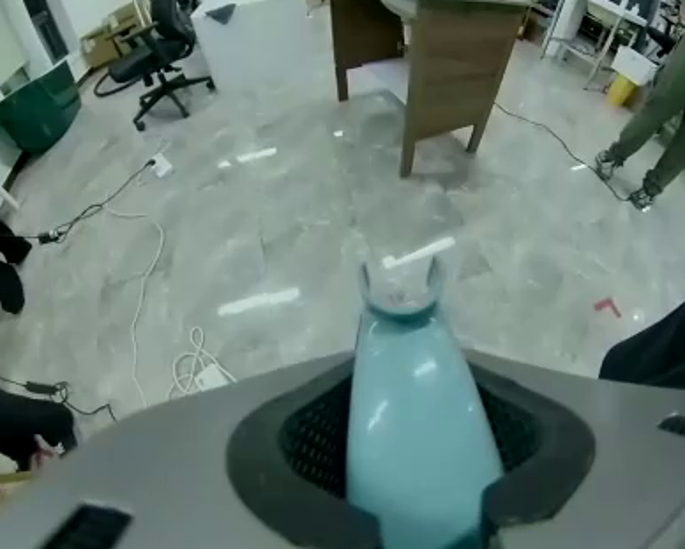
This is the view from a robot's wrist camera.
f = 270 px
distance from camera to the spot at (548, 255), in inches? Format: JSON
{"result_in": 35.0}
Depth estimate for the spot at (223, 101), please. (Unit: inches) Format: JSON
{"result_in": 60.9}
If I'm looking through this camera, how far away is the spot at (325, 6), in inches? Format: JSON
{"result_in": 96.7}
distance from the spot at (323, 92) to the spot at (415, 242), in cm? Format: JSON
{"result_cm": 121.5}
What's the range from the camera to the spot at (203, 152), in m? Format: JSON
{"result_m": 1.333}
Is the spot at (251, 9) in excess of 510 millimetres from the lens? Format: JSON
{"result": true}
